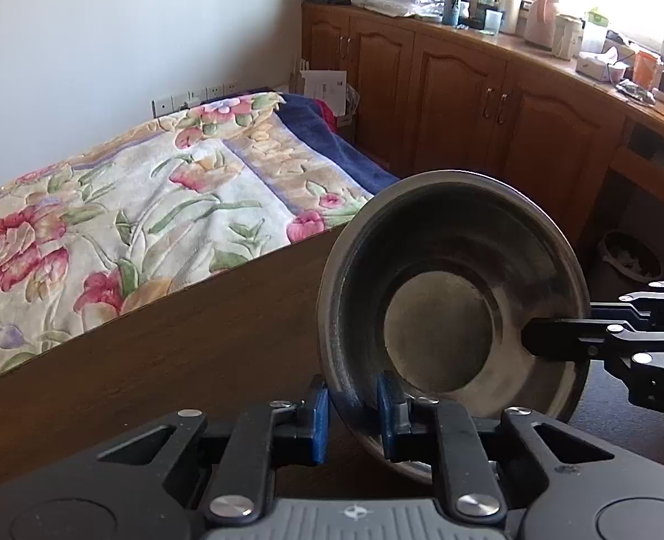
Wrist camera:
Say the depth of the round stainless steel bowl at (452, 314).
Depth: 0.197 metres.
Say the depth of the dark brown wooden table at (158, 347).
Depth: 0.208 metres.
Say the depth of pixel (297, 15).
Depth: 1.755 metres.
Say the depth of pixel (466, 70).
Depth: 1.163 metres.
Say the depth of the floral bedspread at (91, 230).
Depth: 0.724 metres.
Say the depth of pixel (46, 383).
Depth: 0.185 metres.
